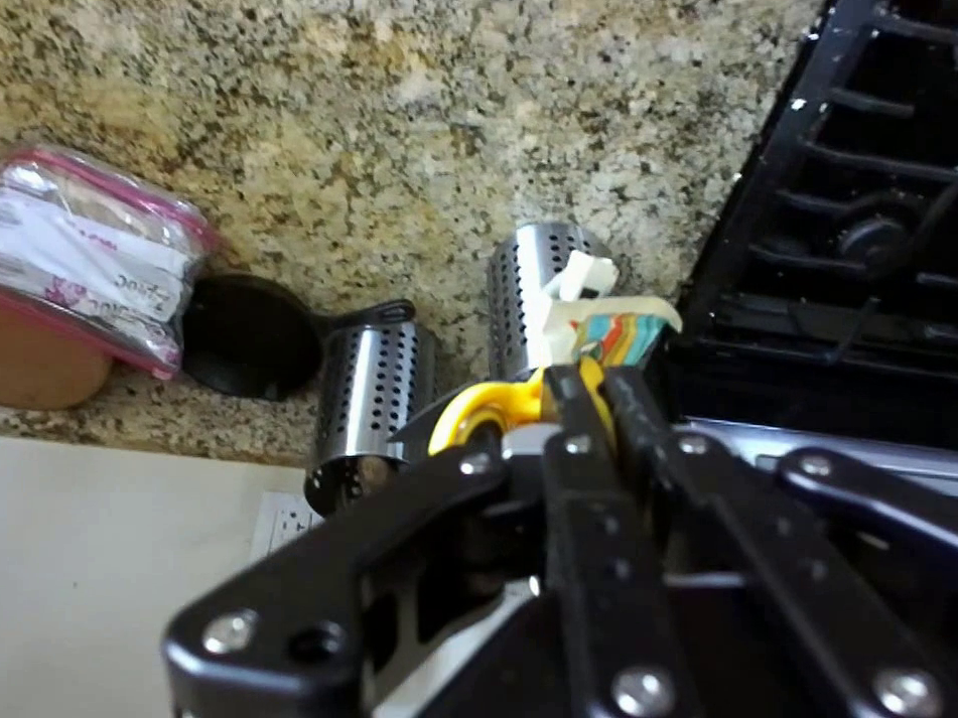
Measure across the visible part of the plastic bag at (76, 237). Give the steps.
Actual size ~ 14.1 cm
Edge pixels: (42, 322), (106, 165)
Size in pixels = sqrt((106 - 42)**2 + (322 - 165)**2) = 170 px
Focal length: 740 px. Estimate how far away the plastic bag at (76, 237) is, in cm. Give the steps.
Depth = focal length * actual size / size in pixels = 740 * 14.1 / 170 = 61.4 cm
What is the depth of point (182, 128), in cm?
61.0
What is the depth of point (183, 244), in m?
0.642
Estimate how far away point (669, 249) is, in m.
0.695
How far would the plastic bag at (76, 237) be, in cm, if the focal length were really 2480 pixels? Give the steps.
Depth = focal length * actual size / size in pixels = 2480 * 14.1 / 170 = 205.7 cm
